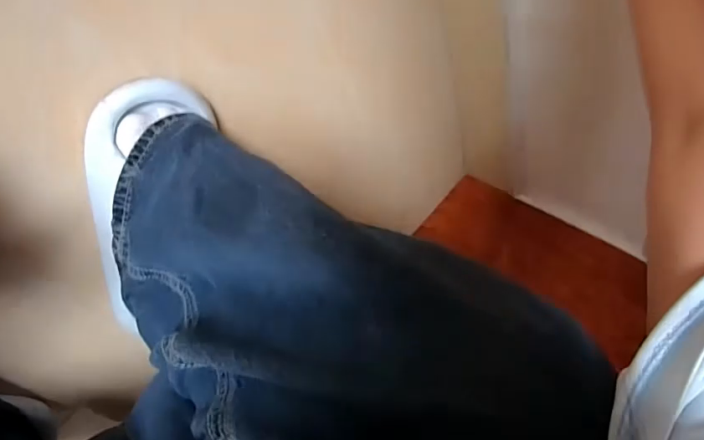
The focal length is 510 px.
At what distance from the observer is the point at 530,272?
75.2 cm

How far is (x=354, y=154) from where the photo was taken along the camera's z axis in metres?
0.64

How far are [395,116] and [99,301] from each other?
1.392 ft

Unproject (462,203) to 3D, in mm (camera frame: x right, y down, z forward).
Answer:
(186, -26, 850)

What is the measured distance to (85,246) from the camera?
1.317 feet

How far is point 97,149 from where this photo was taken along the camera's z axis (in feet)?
1.19

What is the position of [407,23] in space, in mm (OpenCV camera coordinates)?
(68, -233, 576)

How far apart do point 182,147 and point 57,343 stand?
10.16 inches

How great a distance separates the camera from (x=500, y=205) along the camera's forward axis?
0.83 meters

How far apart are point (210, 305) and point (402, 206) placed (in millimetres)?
531

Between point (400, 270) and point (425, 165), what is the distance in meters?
0.59

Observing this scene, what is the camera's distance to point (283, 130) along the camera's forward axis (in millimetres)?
536

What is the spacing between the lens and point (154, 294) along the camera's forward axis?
0.36 metres

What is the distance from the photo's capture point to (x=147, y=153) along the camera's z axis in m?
0.35

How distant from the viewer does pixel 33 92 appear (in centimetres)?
31.5

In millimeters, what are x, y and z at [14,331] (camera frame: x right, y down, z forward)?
(-305, 110, 387)
